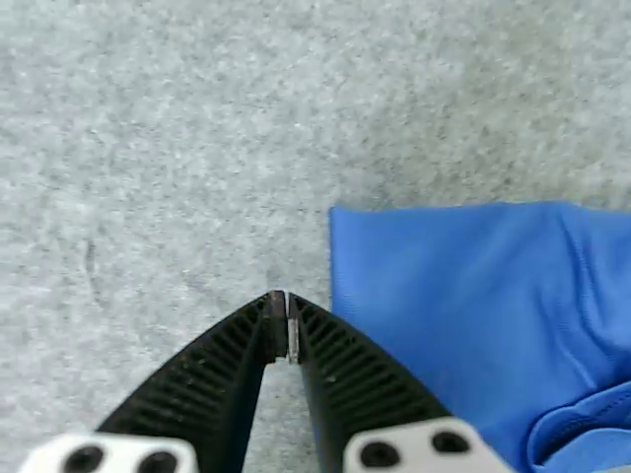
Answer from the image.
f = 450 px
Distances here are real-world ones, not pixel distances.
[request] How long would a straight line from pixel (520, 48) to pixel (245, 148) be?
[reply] 12.5 centimeters
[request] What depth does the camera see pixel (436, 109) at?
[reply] 19.4 centimeters
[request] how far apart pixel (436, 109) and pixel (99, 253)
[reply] 15.5 centimeters
